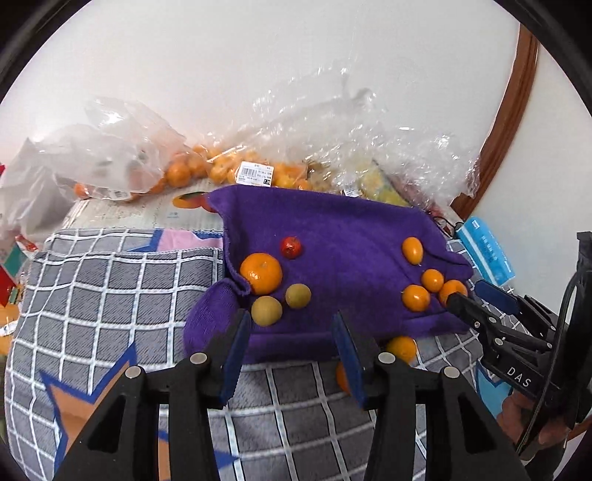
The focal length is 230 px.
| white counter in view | False |
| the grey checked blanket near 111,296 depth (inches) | 7 |
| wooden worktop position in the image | Not in view |
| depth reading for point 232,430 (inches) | 5 |
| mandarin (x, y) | 261,273 |
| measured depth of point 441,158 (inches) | 11 |
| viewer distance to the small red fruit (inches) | 10 |
